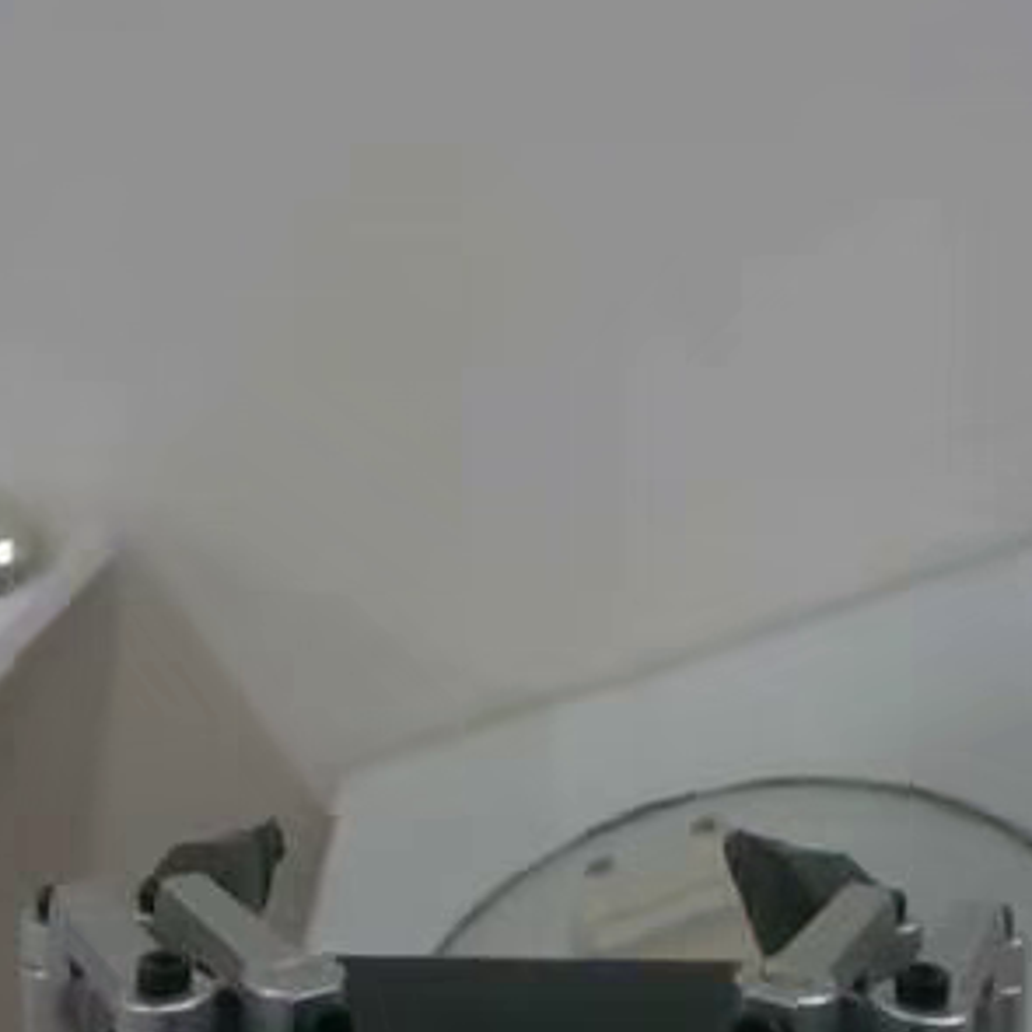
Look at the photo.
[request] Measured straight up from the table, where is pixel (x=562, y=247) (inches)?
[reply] about 9.9 inches
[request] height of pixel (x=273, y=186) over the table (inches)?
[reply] about 13.4 inches
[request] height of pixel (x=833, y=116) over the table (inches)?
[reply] about 10.4 inches
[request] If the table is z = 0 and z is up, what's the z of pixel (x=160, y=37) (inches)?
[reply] about 16.9 inches
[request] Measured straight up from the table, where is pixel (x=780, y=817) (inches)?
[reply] about 0.0 inches
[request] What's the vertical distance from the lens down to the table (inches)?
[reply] about 13.1 inches
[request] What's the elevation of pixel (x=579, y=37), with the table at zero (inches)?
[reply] about 13.7 inches
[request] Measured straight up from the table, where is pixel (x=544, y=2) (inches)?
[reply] about 14.6 inches
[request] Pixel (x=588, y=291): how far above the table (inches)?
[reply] about 8.9 inches
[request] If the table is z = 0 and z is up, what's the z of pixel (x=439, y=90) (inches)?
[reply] about 13.8 inches
